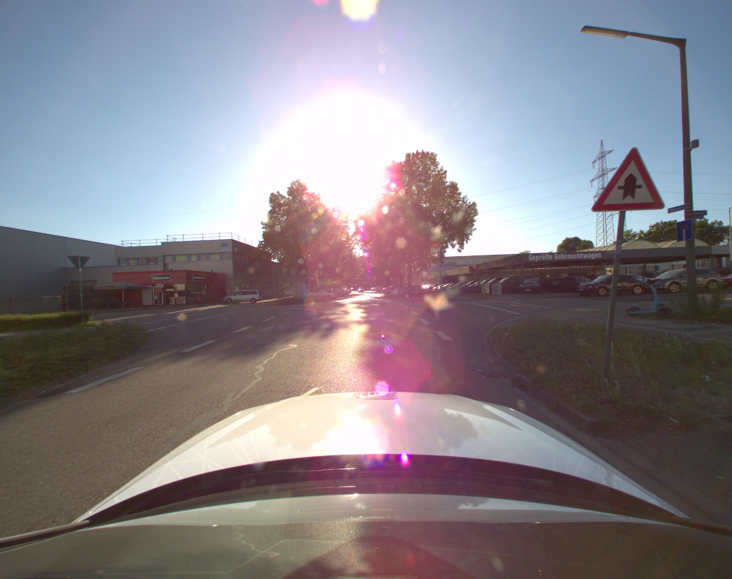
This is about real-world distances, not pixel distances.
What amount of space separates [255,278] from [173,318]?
1126 inches

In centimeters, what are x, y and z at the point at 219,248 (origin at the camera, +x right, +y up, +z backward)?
(-2106, 539, -3803)

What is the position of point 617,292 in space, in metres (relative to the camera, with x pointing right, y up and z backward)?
(17.68, -0.32, -19.67)

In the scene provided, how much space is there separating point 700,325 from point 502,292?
21035mm

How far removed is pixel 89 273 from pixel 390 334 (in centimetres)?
5275

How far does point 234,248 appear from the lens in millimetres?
38844

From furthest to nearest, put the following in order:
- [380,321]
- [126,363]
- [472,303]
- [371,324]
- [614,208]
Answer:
[472,303]
[380,321]
[371,324]
[126,363]
[614,208]

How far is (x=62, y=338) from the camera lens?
6.98 m

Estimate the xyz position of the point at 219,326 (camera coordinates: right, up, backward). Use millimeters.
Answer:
(-6852, -1733, -12331)

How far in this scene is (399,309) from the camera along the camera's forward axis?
1666cm

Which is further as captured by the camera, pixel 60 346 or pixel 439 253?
pixel 439 253

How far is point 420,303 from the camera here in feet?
73.4

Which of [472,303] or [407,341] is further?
[472,303]

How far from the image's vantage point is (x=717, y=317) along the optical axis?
7.30 metres

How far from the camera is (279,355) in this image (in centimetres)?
653

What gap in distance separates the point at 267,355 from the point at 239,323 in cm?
791

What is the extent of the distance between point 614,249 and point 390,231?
2471 centimetres

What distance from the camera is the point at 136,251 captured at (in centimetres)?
4028

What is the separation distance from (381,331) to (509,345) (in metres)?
4.21

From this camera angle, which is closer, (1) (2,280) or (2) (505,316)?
(2) (505,316)

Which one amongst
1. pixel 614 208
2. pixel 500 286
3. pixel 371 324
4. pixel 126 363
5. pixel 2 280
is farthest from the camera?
pixel 2 280

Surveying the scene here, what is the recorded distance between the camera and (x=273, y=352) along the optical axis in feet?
22.2

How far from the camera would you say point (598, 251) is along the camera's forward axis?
28702 mm
